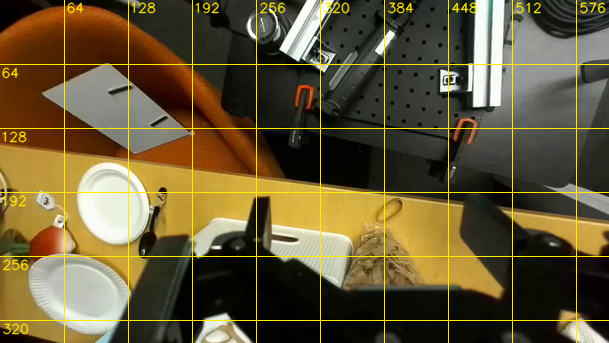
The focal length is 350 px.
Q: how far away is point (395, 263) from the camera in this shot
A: It's roughly 0.528 m from the lens.
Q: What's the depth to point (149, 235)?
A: I'd estimate 0.732 m.
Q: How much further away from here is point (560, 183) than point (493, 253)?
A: Just about 0.435 m.
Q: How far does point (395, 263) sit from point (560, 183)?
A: I'd say 0.303 m.
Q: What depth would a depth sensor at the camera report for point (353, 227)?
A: Somewhere near 0.649 m.
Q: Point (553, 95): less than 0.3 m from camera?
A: No.
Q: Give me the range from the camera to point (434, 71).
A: That's 0.571 m.
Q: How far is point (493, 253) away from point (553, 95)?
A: approx 0.547 m
